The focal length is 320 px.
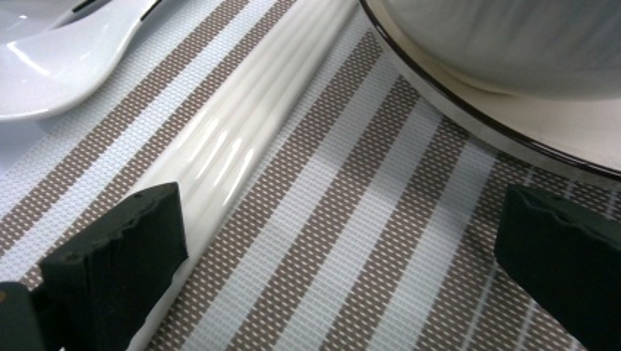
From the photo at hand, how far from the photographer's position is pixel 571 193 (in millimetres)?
106

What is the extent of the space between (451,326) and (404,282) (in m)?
0.017

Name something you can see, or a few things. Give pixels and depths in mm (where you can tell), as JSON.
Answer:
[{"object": "white ribbed ceramic chopsticks", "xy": [221, 155], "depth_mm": 113}, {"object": "black-rimmed cream plate", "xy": [514, 123]}, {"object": "brown-and-white striped woven placemat", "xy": [352, 220], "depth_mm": 105}]

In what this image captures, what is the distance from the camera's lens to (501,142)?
85 millimetres

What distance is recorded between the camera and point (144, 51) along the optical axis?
0.138 m

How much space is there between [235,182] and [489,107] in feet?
0.306

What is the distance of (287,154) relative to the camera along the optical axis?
11.6 centimetres

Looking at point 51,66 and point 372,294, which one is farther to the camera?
point 51,66

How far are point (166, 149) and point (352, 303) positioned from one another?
0.272 ft

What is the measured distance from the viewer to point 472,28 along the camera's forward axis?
70 millimetres

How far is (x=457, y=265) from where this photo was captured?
0.098 metres

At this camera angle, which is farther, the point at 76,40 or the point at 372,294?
the point at 76,40

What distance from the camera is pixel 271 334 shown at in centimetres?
9.2

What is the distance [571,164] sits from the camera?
7.5 cm

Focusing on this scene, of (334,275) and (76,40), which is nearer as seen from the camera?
(334,275)

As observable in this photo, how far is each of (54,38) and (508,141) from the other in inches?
6.57

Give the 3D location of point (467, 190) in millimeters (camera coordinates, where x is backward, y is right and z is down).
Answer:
(-107, 54, 5)

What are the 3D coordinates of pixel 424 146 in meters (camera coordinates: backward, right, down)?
(-0.115, 0.041, -0.010)
